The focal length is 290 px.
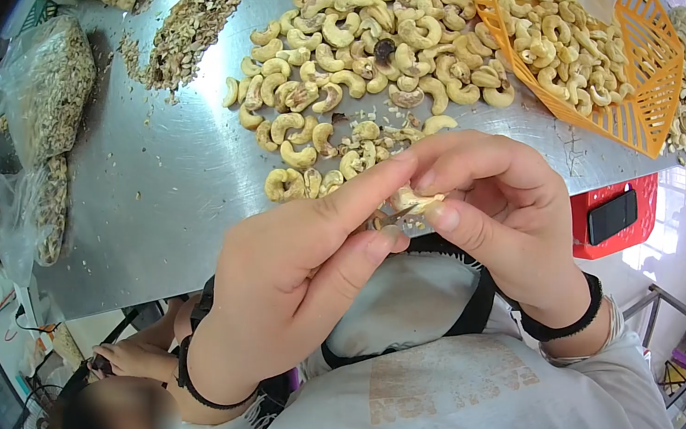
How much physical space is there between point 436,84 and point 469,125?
1.66 inches

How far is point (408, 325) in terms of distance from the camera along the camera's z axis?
24.8 centimetres

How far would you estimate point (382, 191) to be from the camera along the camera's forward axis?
105 millimetres

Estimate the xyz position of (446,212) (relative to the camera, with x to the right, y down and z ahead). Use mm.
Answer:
(41, -1, 108)

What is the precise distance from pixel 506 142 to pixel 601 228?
0.52m

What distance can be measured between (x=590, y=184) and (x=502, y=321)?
172 millimetres

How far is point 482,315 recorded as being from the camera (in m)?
0.25

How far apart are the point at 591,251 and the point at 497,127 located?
46.6 cm

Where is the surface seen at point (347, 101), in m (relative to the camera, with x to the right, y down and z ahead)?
(0.001, -0.085, 0.204)

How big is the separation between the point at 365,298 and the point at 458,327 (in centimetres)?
9.9

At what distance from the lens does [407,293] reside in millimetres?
277

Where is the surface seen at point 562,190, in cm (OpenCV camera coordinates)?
(9.9, -1.3, 10.2)

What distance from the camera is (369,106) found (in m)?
0.20

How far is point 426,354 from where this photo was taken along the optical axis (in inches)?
7.56

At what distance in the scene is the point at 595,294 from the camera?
14.4 cm

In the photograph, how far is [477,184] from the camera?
137 mm

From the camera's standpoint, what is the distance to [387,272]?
1.027 ft
